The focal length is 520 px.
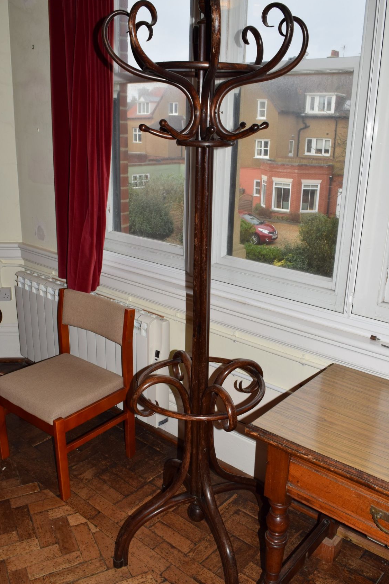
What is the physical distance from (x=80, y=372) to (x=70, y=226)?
2.45 feet

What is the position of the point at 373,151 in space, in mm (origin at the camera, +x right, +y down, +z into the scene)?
(606, -477, 1759)

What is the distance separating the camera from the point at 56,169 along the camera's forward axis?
108 inches

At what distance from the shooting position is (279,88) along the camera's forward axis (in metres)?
2.02

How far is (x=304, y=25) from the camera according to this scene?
59.9 inches

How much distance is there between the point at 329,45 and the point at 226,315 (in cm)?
113

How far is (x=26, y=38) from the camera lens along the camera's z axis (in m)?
2.93

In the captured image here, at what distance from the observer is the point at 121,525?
6.95ft

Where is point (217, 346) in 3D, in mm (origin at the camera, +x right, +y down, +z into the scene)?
(109, 256, 2401)

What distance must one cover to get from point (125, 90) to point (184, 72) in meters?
1.00

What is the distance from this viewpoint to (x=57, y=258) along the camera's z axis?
2.96 m

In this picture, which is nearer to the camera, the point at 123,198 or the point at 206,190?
the point at 206,190

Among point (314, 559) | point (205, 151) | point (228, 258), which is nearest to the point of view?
point (205, 151)

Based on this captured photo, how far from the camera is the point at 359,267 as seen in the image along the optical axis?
1880 mm

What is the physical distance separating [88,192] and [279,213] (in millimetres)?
967

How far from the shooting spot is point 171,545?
2.04 meters

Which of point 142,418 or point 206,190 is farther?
point 142,418

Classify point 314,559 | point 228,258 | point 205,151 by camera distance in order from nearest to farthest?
point 205,151 → point 314,559 → point 228,258

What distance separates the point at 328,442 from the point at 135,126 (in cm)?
189

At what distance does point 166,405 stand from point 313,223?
120 cm

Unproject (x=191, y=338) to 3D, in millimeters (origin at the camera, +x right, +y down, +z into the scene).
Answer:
(-15, 228, 2538)

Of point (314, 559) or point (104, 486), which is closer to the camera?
point (314, 559)

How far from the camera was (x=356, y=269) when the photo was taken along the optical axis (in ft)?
6.19
